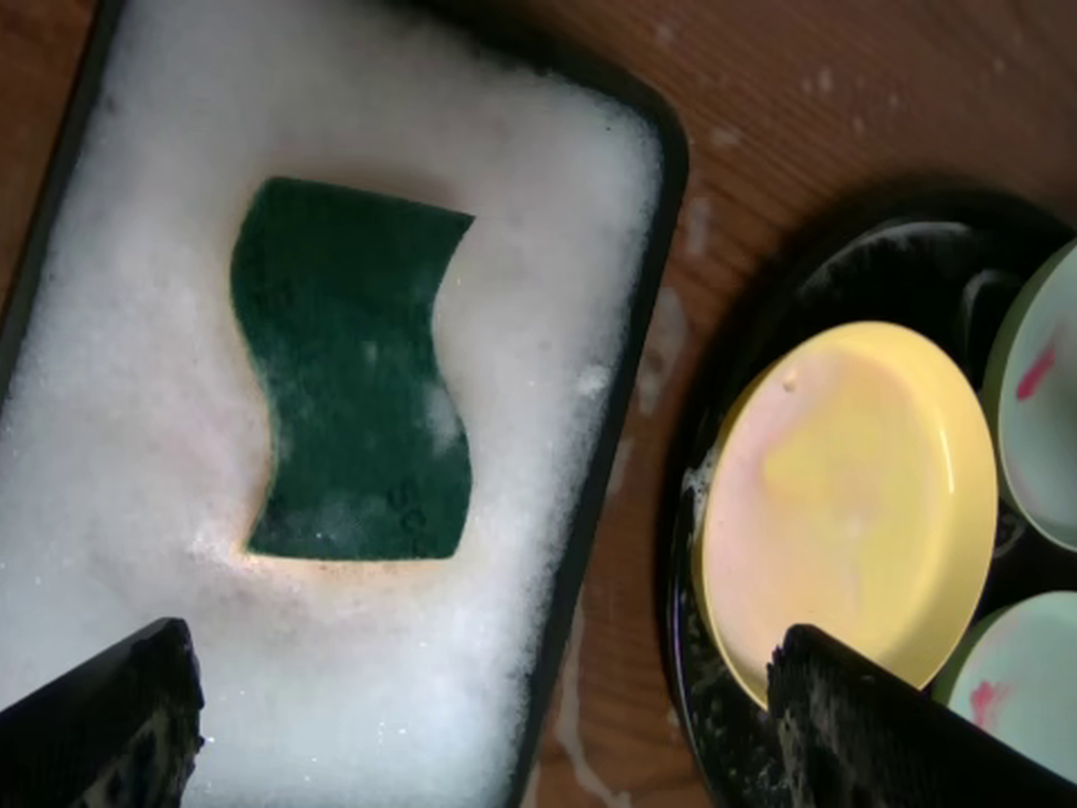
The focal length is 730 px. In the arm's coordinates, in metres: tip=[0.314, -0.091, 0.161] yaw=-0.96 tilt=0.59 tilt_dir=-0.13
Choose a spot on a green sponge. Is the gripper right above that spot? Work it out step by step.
Green sponge: at (342, 250)
Spot straight below the gripper: (298, 501)
Gap right in the image: about 0.012 m
Gap up in the image: about 0.076 m
Image right, in the arm's axes = (cos(yaw), sin(yaw)) = (cos(-0.96), sin(-0.96)) = (0.574, -0.819)
Image up, in the arm's axes = (-sin(yaw), cos(yaw)) = (0.819, 0.574)
Move = gap right * image right + gap up * image up = 0.012 * (0.574, -0.819) + 0.076 * (0.819, 0.574) = (0.069, 0.034) m
New position = tip + move = (0.314, -0.091) + (0.069, 0.034) = (0.383, -0.057) m
Length of the move = sqrt(0.069^2 + 0.034^2) = 0.077 m
Lined up (within 0.02 m)? 0.077 >= 0.02, so no
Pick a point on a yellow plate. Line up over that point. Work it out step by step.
Yellow plate: at (851, 508)
Spot straight below the gripper: (298, 501)
Gap right in the image: about 0.262 m
Gap up in the image: about -0.021 m
Image right, in the arm's axes = (cos(yaw), sin(yaw)) = (cos(-0.96), sin(-0.96)) = (0.574, -0.819)
Image up, in the arm's axes = (-sin(yaw), cos(yaw)) = (0.819, 0.574)
Move = gap right * image right + gap up * image up = 0.262 * (0.574, -0.819) + (-0.021) * (0.819, 0.574) = (0.133, -0.227) m
New position = tip + move = (0.314, -0.091) + (0.133, -0.227) = (0.447, -0.318) m
Length of the move = sqrt(0.133^2 + (-0.227)^2) = 0.263 m
Lined up to begin with (within 0.02 m)? 0.263 >= 0.02, so no
